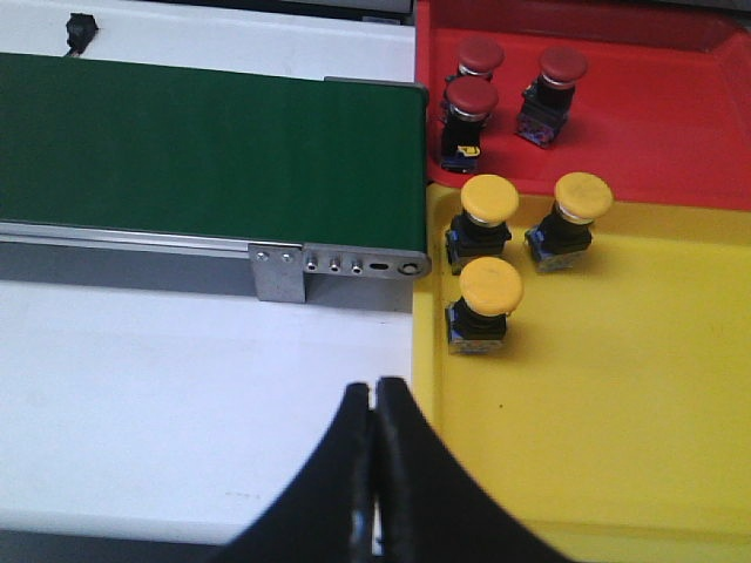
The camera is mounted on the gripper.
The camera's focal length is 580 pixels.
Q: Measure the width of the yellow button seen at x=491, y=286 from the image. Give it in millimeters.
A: It measures about 36 mm.
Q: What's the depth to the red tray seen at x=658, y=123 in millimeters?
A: The camera is 529 mm from the red tray seen at x=658, y=123.
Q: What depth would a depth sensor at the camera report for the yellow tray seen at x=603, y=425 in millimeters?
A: Approximately 372 mm.
